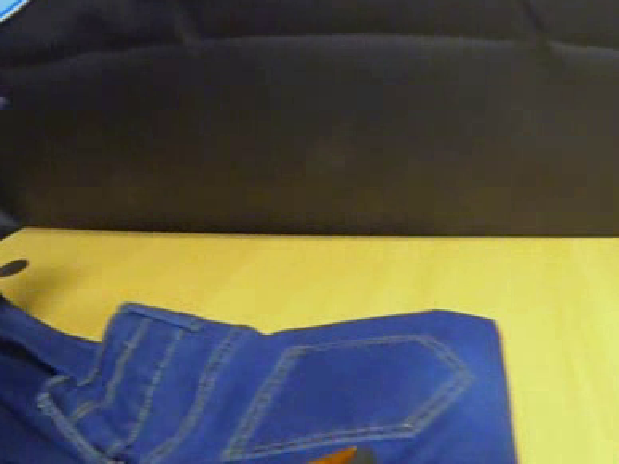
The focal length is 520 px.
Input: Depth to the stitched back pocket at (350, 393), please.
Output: 0.27 m
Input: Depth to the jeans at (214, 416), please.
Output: 0.28 m
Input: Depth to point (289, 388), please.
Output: 0.29 m
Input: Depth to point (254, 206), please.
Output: 0.62 m
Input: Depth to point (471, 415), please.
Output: 0.23 m
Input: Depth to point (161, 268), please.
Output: 0.61 m
